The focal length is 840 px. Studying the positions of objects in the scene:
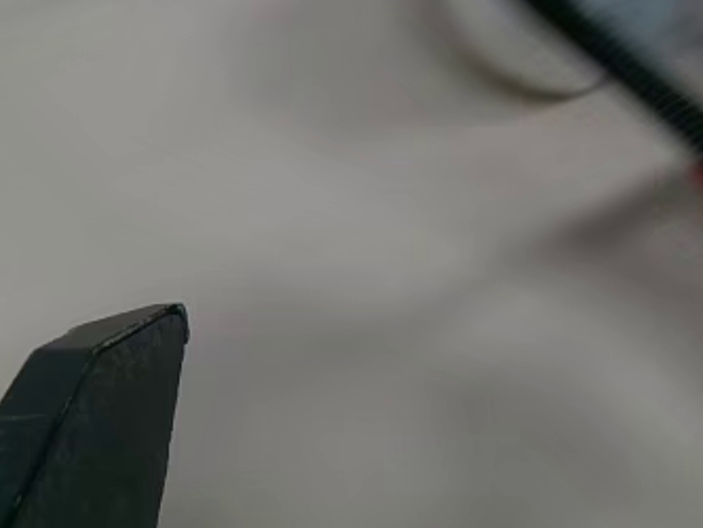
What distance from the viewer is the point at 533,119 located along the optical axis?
233mm

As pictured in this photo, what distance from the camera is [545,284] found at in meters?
0.190

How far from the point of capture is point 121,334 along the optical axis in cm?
8.5

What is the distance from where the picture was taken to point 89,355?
0.078m
